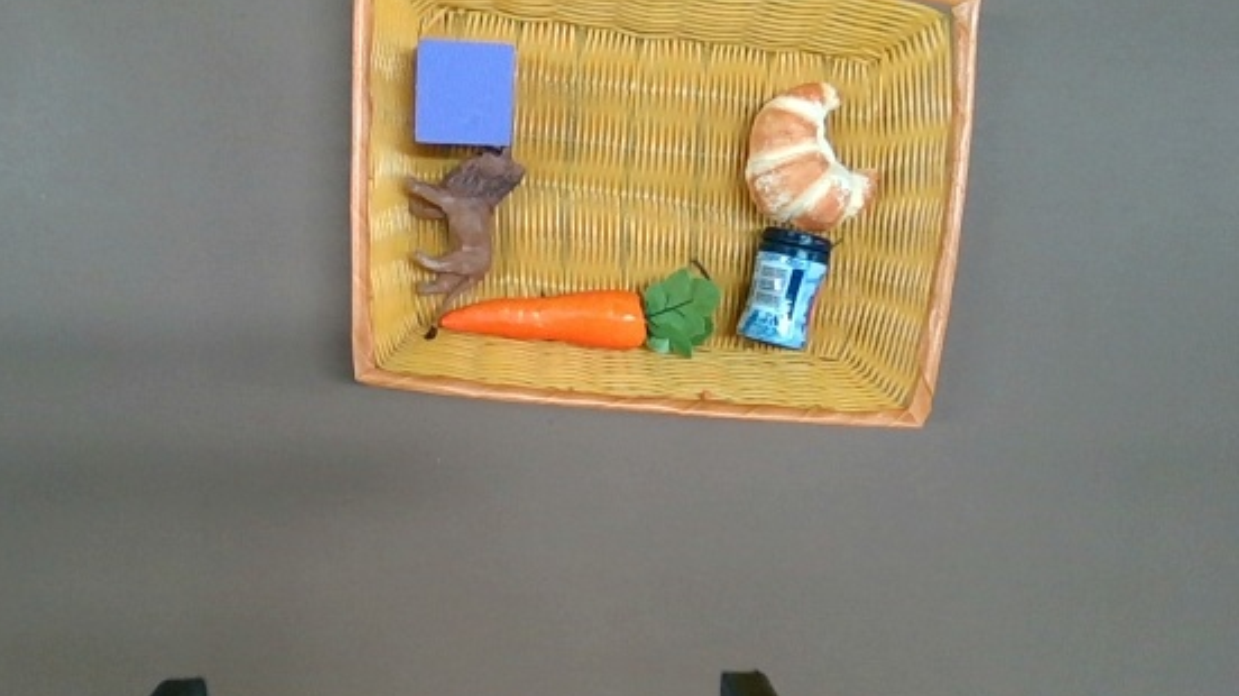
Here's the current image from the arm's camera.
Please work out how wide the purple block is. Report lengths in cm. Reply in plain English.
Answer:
Edge to edge, the purple block spans 6.1 centimetres.
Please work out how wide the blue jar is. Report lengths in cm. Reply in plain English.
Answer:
The blue jar is approximately 4.3 centimetres in width.
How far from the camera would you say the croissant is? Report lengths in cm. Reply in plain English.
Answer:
The camera sees the croissant at a depth of 57.5 centimetres.
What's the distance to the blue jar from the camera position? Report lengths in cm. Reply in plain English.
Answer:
The z-distance from the camera to the blue jar is 58.5 centimetres.
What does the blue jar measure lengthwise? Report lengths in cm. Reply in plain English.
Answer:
The physical length of the blue jar comes to roughly 7.6 centimetres.
